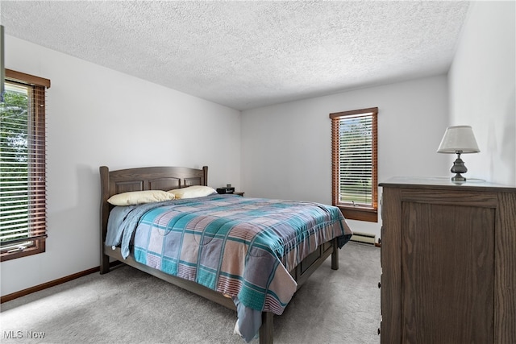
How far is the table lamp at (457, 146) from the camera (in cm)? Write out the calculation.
Edges: (458, 125), (458, 182)
True size ≈ 33.1 cm
Size in the image = 182 - 125 = 57 px
Focal length ≈ 230 px
Depth = focal length × true size / size in the image = 230 × 33.1 / 57 = 133.6 cm
